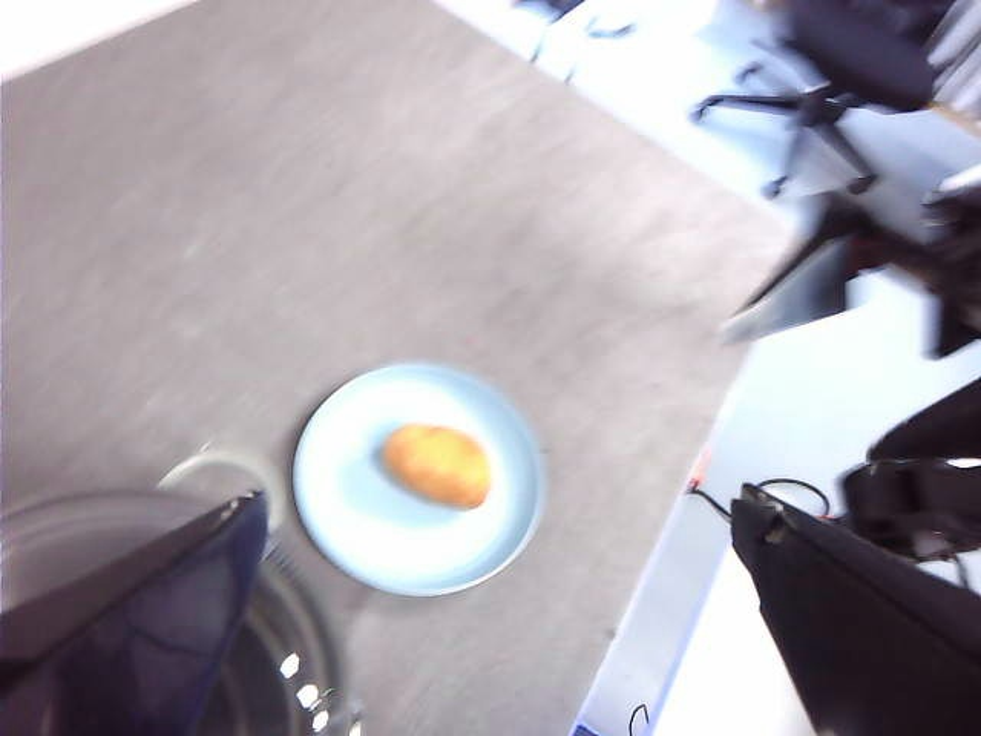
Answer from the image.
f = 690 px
Give me the side offset to the plate at pixel (356,529), measured from the fingertips. Measure in cm. With respect to the gripper tips, the lateral displacement of the plate at pixel (356,529) is 11.2 centimetres left.
What is the projected distance from the fingertips to the plate at pixel (356,529) along the approach direction? Measure in cm. The plate at pixel (356,529) lies ahead of the gripper tips, along the gripper axis, by 35.0 centimetres.
